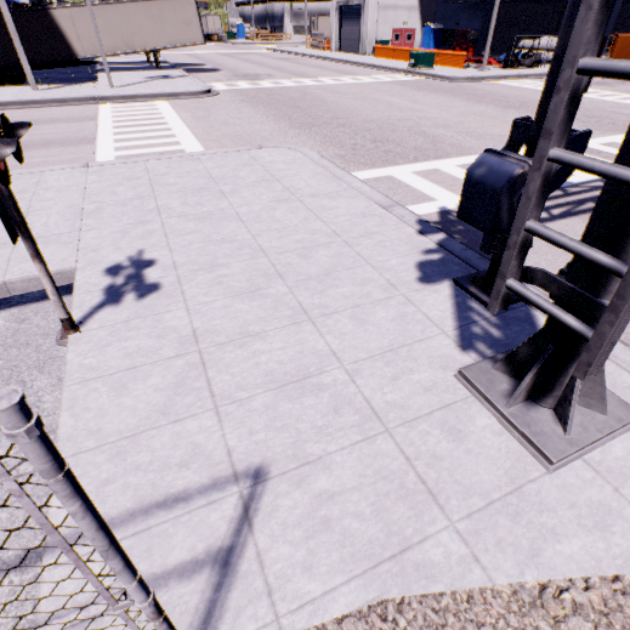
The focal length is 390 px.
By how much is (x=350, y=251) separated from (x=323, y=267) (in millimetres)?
610

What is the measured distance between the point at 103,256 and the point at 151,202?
211 centimetres

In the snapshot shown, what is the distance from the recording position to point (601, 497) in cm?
280

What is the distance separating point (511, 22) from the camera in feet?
116

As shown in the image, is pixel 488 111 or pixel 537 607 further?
pixel 488 111

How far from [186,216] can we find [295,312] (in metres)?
3.45

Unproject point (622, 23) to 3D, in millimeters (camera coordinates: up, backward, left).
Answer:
(31740, -40323, -33438)

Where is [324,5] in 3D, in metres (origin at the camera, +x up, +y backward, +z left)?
(59.24, -72.06, -1.89)

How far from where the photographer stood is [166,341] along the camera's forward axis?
4.18 metres

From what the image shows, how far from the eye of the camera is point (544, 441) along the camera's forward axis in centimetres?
305

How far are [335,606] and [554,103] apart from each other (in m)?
3.19

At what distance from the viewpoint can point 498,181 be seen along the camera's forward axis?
3.65 m

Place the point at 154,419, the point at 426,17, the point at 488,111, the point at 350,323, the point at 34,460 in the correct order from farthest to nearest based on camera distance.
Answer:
the point at 426,17, the point at 488,111, the point at 350,323, the point at 154,419, the point at 34,460

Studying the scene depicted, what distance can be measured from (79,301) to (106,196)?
148 inches

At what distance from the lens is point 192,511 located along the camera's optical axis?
2.77m

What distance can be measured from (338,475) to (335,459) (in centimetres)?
13

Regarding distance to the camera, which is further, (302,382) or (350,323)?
(350,323)

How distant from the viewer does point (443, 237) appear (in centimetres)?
605

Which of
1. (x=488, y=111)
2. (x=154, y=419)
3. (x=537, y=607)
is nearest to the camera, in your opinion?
(x=537, y=607)

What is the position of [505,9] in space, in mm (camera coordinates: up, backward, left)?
(28206, -34333, -17566)

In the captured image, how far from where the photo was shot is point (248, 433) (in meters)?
3.26

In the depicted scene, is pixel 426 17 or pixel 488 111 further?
pixel 426 17

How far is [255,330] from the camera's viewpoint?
14.1 feet
